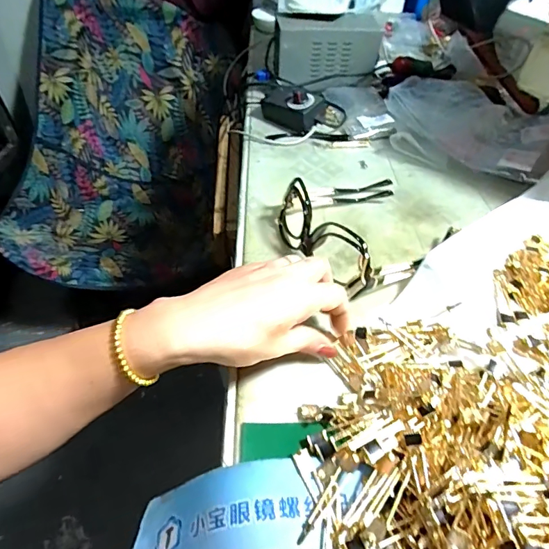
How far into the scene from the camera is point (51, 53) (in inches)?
43.65

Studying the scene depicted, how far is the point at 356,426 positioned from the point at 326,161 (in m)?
0.375

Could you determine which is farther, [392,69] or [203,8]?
[203,8]

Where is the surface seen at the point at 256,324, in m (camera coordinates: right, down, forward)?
(-0.012, 0.034, 0.289)

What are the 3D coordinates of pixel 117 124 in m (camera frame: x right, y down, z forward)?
(-0.424, -0.406, 1.182)

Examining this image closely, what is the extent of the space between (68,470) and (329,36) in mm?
1105

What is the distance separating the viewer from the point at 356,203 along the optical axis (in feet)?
1.665

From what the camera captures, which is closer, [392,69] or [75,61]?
[392,69]

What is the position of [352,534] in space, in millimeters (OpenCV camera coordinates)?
(48, 158, 258)

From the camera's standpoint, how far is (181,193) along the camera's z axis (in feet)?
3.969

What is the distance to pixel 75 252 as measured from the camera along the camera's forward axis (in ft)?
3.498

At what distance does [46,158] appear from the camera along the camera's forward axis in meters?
1.104

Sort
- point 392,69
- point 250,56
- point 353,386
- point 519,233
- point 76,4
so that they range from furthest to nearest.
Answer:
point 76,4 > point 250,56 > point 392,69 > point 519,233 > point 353,386

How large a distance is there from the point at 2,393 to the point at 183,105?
1065mm

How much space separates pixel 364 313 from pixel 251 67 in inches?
24.82

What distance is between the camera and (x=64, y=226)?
3.579ft

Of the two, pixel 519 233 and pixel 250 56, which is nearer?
pixel 519 233

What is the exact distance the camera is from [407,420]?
0.298 m

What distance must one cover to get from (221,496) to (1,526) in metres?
0.996

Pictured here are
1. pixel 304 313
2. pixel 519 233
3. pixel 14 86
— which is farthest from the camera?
pixel 14 86

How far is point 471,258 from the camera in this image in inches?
15.45

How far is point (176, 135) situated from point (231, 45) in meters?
0.278

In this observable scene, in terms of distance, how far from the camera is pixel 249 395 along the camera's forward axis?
13.23 inches
